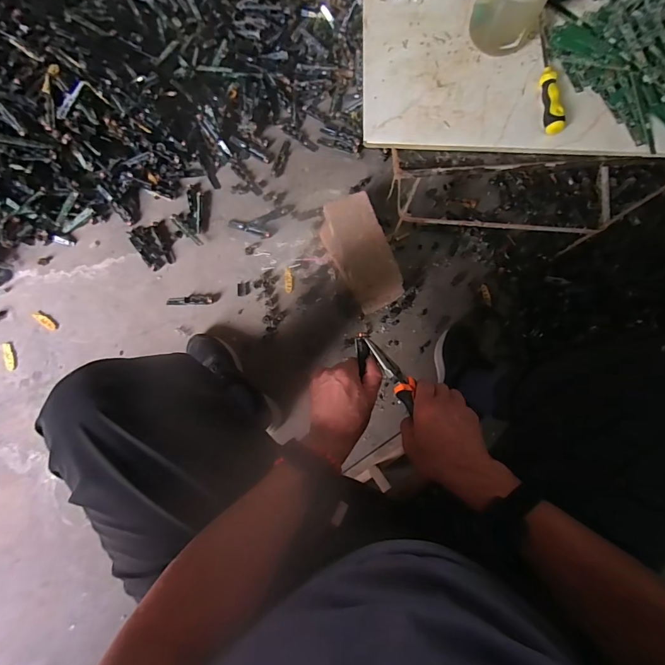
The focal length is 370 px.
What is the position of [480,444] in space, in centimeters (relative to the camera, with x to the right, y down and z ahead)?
(15.3, 11.6, 37.7)

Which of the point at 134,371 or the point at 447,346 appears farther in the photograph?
the point at 447,346

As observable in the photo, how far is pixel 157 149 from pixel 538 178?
878 mm

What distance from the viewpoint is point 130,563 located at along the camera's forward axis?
0.345m

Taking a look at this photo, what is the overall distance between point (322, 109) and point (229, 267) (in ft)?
1.484

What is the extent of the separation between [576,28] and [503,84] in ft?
0.387

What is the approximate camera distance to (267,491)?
14.45 inches

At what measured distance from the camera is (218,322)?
2.701 feet

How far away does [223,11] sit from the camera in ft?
2.961

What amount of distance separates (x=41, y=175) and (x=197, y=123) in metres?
0.333

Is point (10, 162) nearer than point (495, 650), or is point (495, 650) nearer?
point (495, 650)

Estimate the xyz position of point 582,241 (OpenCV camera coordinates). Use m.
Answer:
(0.515, -0.186, 0.742)

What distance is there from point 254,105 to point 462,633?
0.984m

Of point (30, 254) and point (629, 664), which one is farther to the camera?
point (30, 254)

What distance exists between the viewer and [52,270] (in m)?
0.836

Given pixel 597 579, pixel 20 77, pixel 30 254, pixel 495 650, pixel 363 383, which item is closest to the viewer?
pixel 495 650

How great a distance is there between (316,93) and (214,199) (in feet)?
1.183

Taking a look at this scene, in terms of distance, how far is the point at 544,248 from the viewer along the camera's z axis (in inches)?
33.02

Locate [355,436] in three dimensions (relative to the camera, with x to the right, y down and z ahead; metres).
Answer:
(0.027, 0.115, 0.411)

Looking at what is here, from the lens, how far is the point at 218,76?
2.787ft

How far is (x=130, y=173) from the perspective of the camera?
2.741 feet

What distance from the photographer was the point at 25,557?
29.44 inches

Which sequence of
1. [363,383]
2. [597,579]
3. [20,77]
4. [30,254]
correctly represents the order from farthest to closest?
[30,254], [20,77], [363,383], [597,579]
